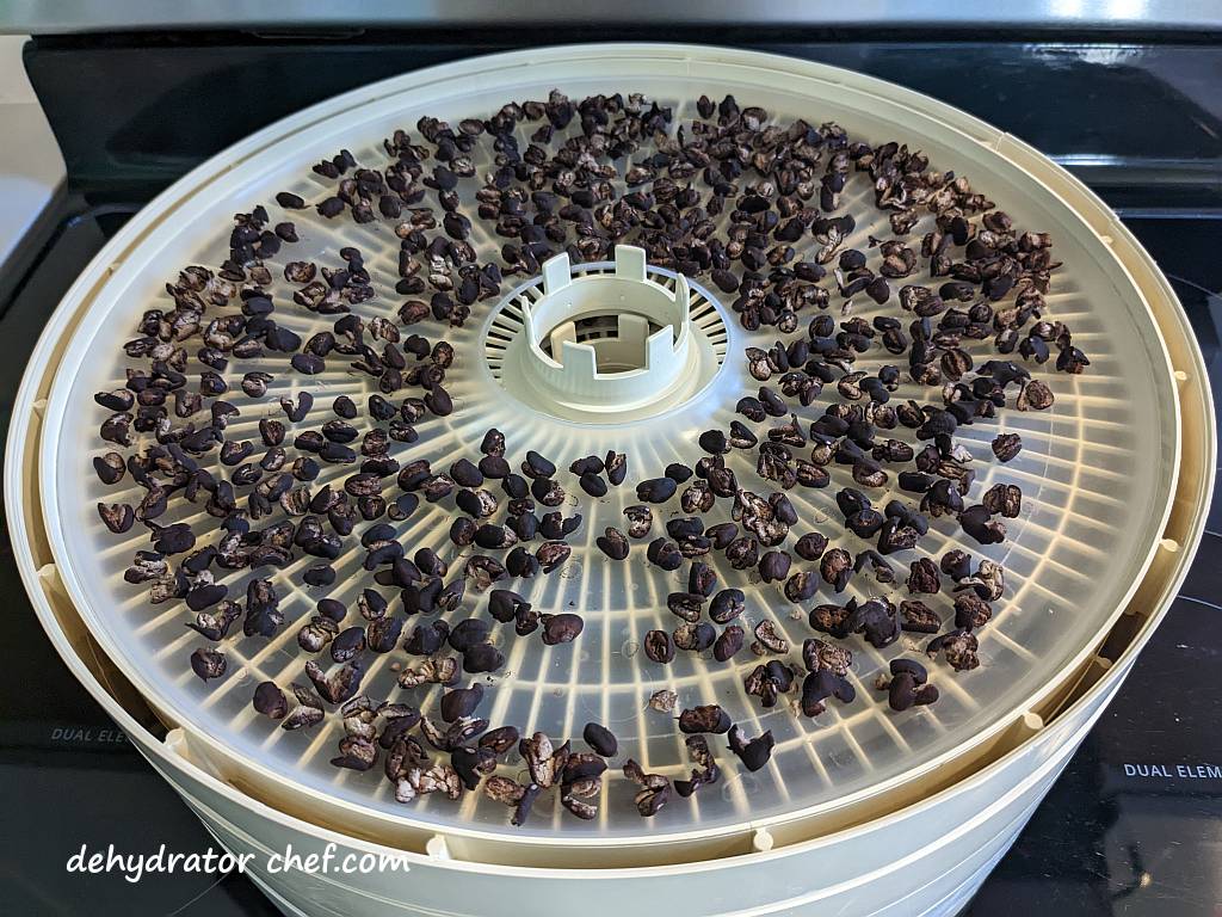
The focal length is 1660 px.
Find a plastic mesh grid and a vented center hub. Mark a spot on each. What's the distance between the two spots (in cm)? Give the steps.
Plastic mesh grid: at (629, 595), depth ≈ 50.8 cm
Vented center hub: at (608, 339), depth ≈ 60.9 cm
Difference across the image ≈ 8.6 cm
Depth difference = 60.9 - 50.8 = 10.1 cm
Straight-line distance = √(difference across the image² + depth difference²) = √(8.6² + 10.1²) = 13.3 cm
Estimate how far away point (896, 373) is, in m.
0.556
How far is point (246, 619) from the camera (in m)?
0.504
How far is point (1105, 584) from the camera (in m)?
0.500
